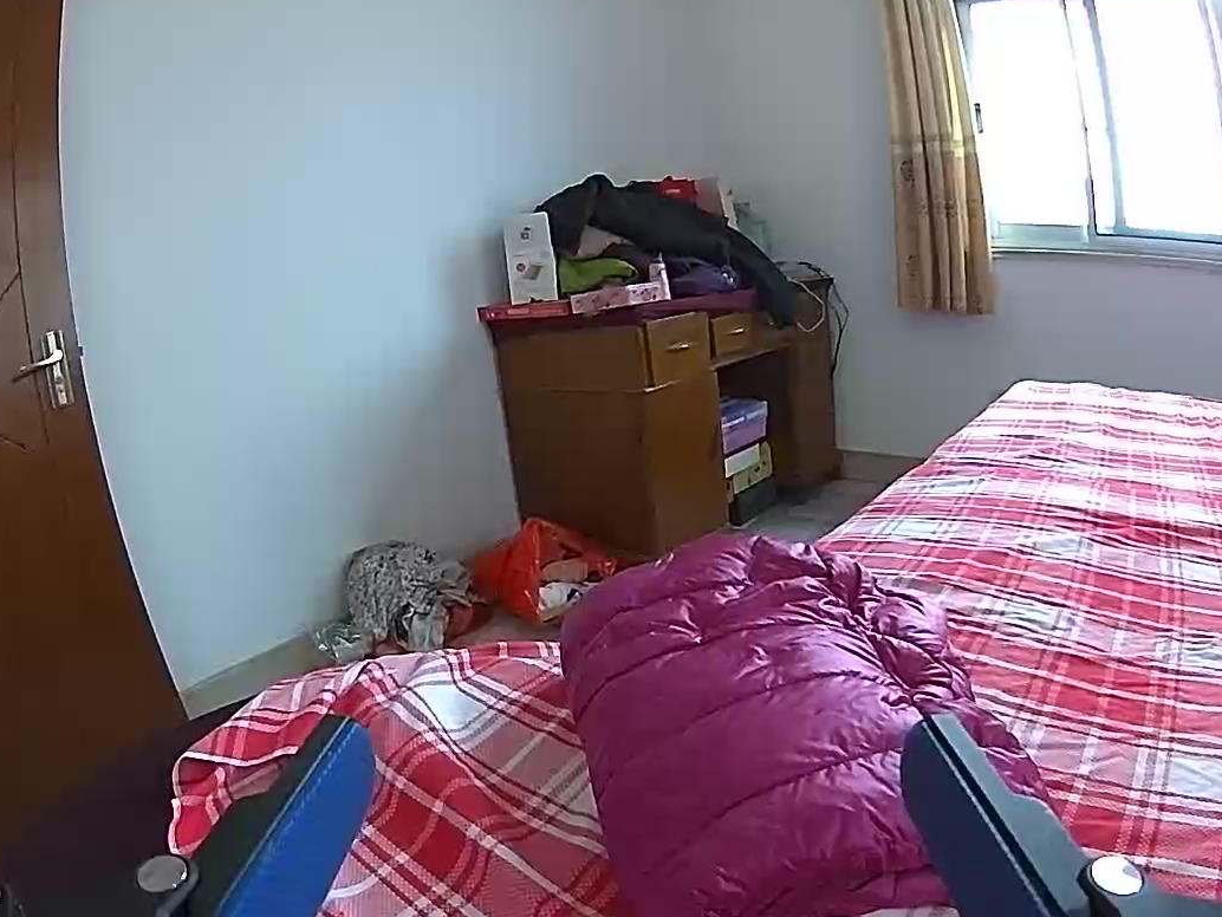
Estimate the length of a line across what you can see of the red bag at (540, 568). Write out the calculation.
Actual span ≈ 29.0 cm
Endpoints: (500, 601), (582, 535)
Span in pixels = √((582 - 500)² + (601 - 535)²) = 105 px
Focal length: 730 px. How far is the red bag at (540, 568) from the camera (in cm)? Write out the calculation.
Distance from the camera = focal length × actual span / span in pixels = 730 × 29.0 / 105 = 201.6 cm
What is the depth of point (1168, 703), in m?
0.408
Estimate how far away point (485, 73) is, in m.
1.885
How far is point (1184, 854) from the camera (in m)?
0.283
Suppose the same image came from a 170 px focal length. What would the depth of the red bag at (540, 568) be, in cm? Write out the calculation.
Distance from the camera = focal length × actual span / span in pixels = 170 × 29.0 / 105 = 47.0 cm
